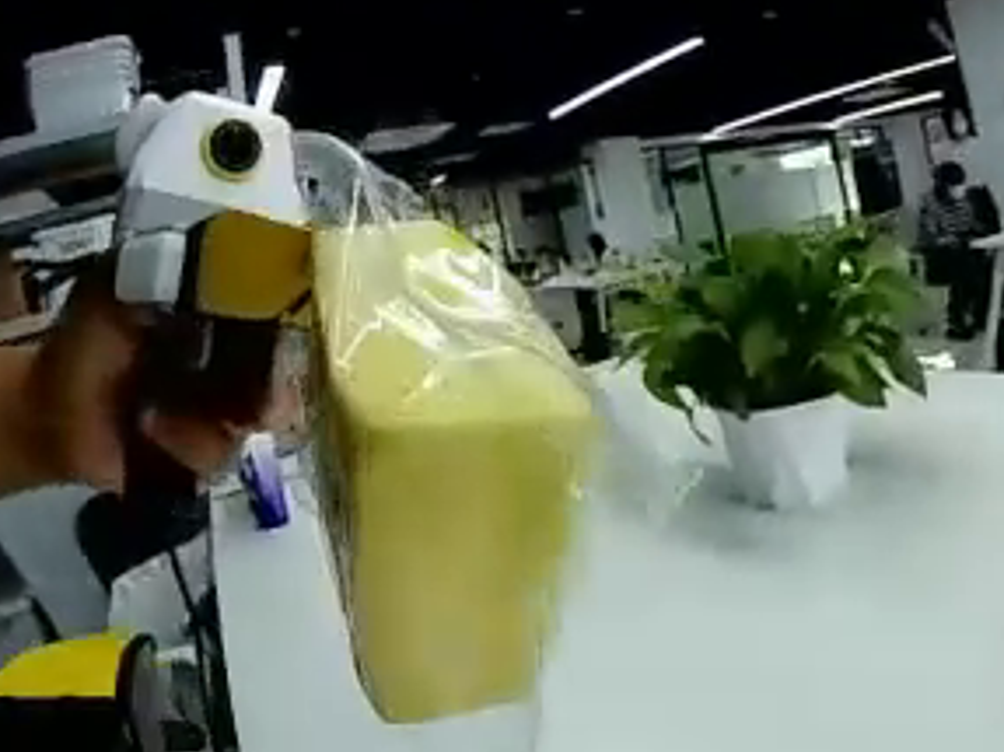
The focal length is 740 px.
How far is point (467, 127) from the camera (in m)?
5.563
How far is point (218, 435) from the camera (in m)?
0.243
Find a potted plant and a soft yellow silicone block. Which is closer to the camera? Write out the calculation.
Potted plant: pixel (774, 330), depth ~ 74.7 cm
Soft yellow silicone block: pixel (456, 421), depth ~ 10.0 cm
Comparison: 10.0 < 74.7
Closer: soft yellow silicone block
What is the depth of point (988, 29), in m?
4.829
